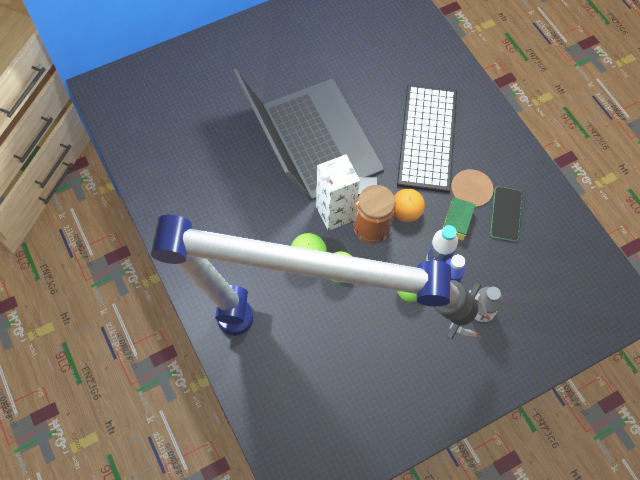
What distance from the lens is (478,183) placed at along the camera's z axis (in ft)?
6.033

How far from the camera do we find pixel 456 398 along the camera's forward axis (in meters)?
1.620

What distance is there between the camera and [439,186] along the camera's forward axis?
182.2 cm

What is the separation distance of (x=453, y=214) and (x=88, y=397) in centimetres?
125.7

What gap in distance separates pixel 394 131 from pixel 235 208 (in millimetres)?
456

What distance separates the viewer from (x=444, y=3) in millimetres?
2925

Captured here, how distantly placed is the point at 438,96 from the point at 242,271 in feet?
2.275

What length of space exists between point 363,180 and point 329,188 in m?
0.206

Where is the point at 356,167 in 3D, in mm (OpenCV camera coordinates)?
(91, -180, 1842)

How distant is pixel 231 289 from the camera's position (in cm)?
153.2

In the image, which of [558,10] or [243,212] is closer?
[243,212]

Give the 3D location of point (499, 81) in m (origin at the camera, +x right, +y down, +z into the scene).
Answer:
(0.672, -0.593, 2.774)

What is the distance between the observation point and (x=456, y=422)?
1.598m

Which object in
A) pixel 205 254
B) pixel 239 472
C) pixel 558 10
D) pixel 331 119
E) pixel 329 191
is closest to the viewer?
pixel 205 254

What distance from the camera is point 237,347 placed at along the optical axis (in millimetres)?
1658

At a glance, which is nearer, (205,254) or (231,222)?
(205,254)

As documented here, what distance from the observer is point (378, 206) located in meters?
1.652
